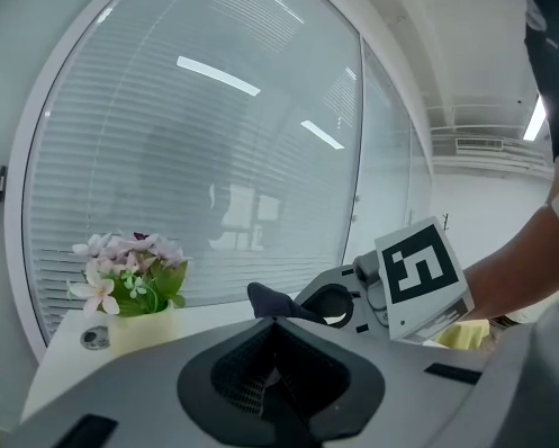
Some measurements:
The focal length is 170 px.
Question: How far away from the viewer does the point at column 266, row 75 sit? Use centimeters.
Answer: 41.9 centimeters

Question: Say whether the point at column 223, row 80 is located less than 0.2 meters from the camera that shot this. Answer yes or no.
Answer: No

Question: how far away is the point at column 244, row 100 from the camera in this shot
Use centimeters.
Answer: 39.7 centimeters

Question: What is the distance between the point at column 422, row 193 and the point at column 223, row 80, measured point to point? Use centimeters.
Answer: 239.2 centimeters

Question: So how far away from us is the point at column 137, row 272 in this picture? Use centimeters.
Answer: 20.1 centimeters

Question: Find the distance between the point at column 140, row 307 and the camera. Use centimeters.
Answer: 19.0 centimeters

